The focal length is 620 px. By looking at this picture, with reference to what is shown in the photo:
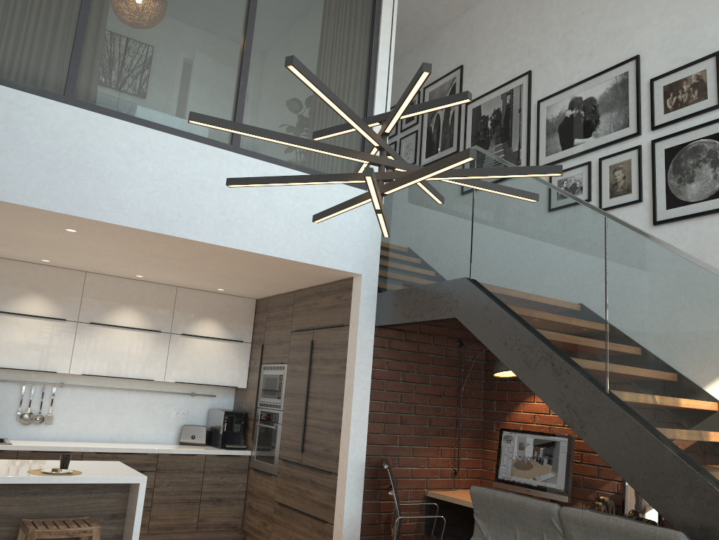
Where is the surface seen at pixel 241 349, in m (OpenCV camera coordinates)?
(-1.24, 0.84, 6.54)

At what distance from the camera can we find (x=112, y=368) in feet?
19.1

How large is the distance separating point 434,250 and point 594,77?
2.02 m

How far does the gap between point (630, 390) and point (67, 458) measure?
3.29 m

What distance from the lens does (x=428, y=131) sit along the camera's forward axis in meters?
6.89

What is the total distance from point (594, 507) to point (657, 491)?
155 cm

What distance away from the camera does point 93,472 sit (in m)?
3.91

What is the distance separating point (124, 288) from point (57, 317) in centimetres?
64

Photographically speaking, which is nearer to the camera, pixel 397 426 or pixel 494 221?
pixel 494 221

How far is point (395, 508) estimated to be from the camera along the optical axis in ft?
15.6

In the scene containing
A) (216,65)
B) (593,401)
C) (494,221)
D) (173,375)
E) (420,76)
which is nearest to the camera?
(420,76)

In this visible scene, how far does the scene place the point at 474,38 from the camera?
257 inches

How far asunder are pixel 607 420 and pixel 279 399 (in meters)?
3.42

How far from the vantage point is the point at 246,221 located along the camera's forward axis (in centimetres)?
450

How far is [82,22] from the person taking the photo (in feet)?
13.4

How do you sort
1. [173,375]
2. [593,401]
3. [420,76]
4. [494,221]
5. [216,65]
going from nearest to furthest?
1. [420,76]
2. [593,401]
3. [494,221]
4. [216,65]
5. [173,375]

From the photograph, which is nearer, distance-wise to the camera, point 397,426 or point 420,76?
point 420,76

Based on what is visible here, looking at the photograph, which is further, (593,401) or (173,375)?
(173,375)

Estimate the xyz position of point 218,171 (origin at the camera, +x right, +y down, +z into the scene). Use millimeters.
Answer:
(-1006, -697, 4428)

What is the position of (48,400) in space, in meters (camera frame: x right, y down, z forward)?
(-2.89, 1.21, 5.78)

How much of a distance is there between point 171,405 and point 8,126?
3.48 m

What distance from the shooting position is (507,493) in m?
3.37

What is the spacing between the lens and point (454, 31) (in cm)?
684
